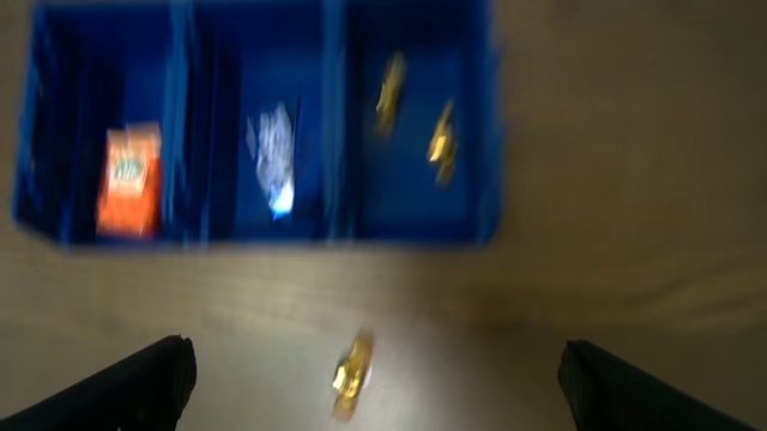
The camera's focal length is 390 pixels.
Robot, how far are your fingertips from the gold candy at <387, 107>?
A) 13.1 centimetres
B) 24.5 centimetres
B
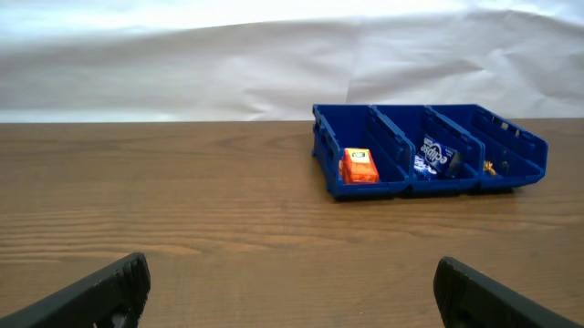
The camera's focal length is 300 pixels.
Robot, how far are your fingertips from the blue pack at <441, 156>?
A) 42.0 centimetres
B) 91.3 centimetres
A
